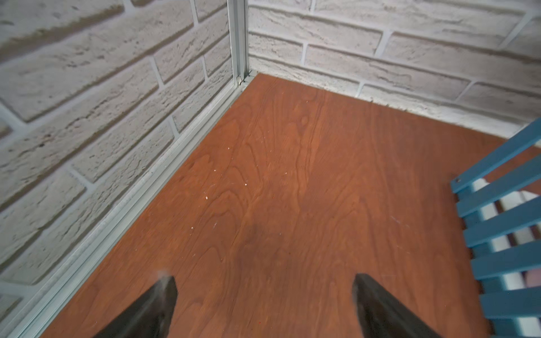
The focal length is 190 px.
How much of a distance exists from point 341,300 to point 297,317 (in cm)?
5.0

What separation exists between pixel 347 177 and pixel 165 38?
1.077 ft

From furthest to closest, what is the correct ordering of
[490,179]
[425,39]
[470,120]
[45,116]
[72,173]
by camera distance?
[470,120] → [425,39] → [490,179] → [72,173] → [45,116]

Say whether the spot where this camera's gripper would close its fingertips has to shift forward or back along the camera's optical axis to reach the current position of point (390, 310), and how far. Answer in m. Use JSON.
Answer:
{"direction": "back", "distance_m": 0.026}

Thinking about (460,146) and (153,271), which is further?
(460,146)

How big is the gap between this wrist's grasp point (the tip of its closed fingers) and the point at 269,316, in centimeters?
12.4

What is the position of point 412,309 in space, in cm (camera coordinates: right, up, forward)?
(15.2, -13.1, 19.7)

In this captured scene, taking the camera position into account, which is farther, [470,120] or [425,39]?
[470,120]

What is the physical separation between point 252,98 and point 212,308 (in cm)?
34.4

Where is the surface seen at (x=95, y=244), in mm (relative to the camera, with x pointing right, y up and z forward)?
(-226, -86, 251)

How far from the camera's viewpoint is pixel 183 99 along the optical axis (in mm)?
349

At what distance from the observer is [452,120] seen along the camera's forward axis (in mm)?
403

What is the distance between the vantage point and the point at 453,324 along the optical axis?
191 millimetres

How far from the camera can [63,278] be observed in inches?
8.76

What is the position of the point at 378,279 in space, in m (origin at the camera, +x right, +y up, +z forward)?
(0.126, -0.110, 0.212)

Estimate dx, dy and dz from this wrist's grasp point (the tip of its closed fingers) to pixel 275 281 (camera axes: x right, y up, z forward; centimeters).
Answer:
(1.0, -5.9, 11.1)

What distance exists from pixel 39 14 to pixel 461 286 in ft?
1.562

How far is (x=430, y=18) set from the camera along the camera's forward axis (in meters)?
0.317

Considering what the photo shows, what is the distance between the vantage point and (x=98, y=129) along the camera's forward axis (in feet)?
0.753

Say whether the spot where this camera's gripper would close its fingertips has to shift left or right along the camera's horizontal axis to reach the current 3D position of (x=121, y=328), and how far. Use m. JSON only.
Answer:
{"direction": "left", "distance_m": 0.048}

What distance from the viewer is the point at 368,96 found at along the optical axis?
0.434 meters

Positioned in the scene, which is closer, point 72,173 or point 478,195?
point 72,173

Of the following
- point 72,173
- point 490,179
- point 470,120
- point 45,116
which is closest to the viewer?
point 45,116

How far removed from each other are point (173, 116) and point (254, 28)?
0.269m

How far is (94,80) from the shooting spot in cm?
21.0

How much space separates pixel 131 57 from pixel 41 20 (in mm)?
82

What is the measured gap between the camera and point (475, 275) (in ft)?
0.708
